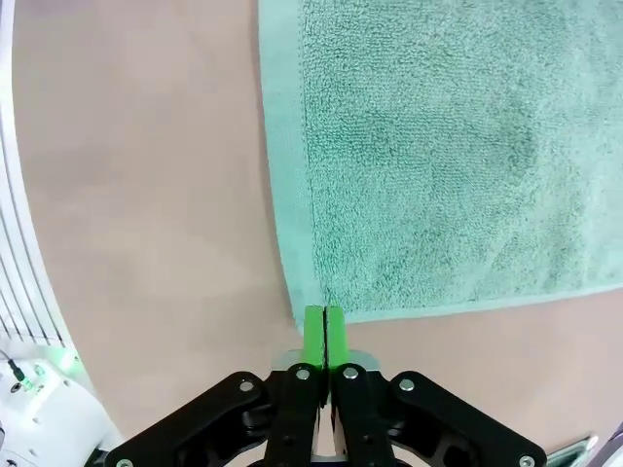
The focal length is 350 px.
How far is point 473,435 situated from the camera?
0.075m

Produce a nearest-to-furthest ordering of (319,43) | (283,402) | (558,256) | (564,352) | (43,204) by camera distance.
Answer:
1. (283,402)
2. (319,43)
3. (43,204)
4. (558,256)
5. (564,352)

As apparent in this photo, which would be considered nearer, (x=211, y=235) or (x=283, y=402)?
(x=283, y=402)

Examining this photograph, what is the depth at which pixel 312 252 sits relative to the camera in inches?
6.70

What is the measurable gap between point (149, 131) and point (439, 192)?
5.42 inches

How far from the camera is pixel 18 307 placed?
0.346 m

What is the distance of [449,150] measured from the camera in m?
0.151

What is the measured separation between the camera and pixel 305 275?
0.175m

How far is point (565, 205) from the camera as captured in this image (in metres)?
0.163

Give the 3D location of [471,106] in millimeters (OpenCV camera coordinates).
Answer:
(73, -62, 143)

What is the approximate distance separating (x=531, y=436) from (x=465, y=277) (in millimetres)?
231

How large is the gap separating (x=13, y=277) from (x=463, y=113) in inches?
19.53

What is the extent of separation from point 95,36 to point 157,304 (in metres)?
0.144

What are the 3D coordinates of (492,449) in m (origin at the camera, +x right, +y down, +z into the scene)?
(0.045, 0.052, 0.069)

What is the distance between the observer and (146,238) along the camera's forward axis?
16.5cm

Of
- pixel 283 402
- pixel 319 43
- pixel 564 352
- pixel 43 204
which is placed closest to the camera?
pixel 283 402

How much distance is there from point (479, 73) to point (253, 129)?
106 millimetres

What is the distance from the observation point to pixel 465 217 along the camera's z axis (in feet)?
0.540

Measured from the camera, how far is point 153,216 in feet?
0.526

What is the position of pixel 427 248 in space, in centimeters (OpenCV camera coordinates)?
(5.8, 0.3, 17.1)

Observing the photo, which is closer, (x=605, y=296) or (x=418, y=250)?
(x=418, y=250)

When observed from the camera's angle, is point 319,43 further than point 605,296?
No

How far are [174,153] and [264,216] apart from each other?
5.1cm
